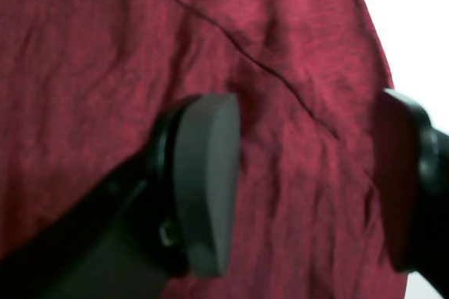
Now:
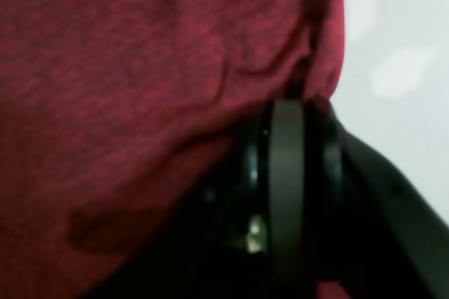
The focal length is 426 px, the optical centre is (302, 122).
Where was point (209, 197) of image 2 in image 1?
on the gripper
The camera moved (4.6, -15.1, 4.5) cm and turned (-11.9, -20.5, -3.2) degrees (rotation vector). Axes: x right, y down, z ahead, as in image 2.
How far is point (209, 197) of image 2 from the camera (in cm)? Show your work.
In image 1: it moves with the camera, so can't triangulate
Estimated depth ~ 7.9 cm
